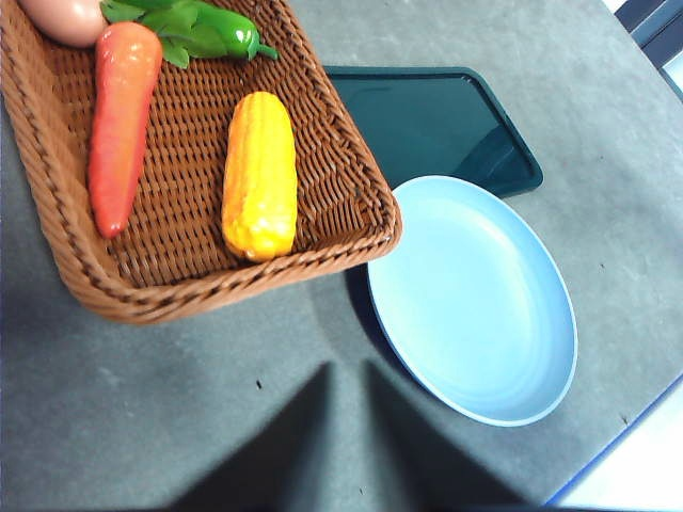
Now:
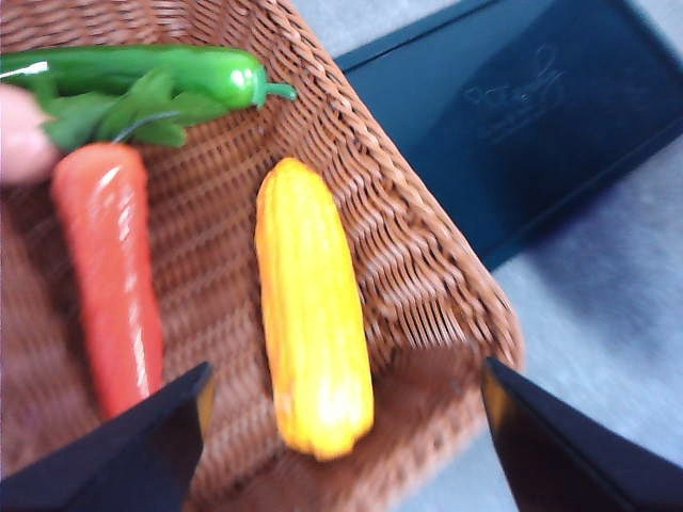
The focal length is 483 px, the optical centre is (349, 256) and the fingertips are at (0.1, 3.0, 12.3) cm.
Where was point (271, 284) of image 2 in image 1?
[238, 146]
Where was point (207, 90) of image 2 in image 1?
[218, 30]
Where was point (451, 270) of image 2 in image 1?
[363, 177]
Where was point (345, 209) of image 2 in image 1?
[296, 135]
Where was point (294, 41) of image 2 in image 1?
[285, 21]
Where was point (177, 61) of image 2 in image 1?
[203, 7]
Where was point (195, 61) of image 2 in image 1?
[215, 11]
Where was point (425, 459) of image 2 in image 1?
[325, 260]
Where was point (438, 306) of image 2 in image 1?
[348, 205]
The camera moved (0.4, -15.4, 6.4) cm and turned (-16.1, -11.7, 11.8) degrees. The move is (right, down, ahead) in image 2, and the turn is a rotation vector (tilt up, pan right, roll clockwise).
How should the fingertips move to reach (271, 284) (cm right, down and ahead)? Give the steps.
Match in image 1: (238, 146)
Lens distortion: small
Without the rotation = (238, 146) rotated by (16.1, 11.7, -11.8) degrees = (296, 14)
Shift in y = 14 − 284 = -270 px
Pixels from centre = 14 − 256 = -242 px
Depth = (focal length × move down − pixels from centre × move ahead) / shift = (483 × (-15.4) − (-242) × 6.4) / (-270) = (-7438.2 − (-1548.8)) / (-270) = -5889.4 / (-270) = 21.8 cm
Right of the camera = (x − centre x) × depth / focal length = (271 − 349) × 21.8 / 483 = -3.5 cm
Down from the camera = (y − centre y) × depth / focal length = (284 − 256) × 21.8 / 483 = 1.3 cm
From the fingertips = (right, down, depth) − fingertips = (-3.5, 1.3, 21.8) − (0.1, 3.0, 12.3) = (-3.6, -1.7, 9.5) cm
Between the fingers? no
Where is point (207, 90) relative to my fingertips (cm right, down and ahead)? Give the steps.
Match in image 1: (218, 30)
Lens distortion: small
Without the rotation = (218, 30) rotated by (16.1, 11.7, -11.8) degrees = (241, -120)
Shift in y = -120 − 90 = -210 px
Pixels from centre = -120 − 256 = -376 px
Depth = (focal length × move down − pixels from centre × move ahead) / shift = (483 × (-15.4) − (-376) × 6.4) / (-210) = (-7438.2 − (-2406.4)) / (-210) = -5031.8 / (-210) = 24.0 cm
Right of the camera = (x − centre x) × depth / focal length = (207 − 349) × 24.0 / 483 = -7.1 cm
Down from the camera = (y − centre y) × depth / focal length = (90 − 256) × 24.0 / 483 = -8.2 cm
From the fingertips = (right, down, depth) − fingertips = (-7.1, -8.2, 24.0) − (0.1, 3.0, 12.3) = (-7.2, -11.2, 11.7) cm
Between the fingers? no
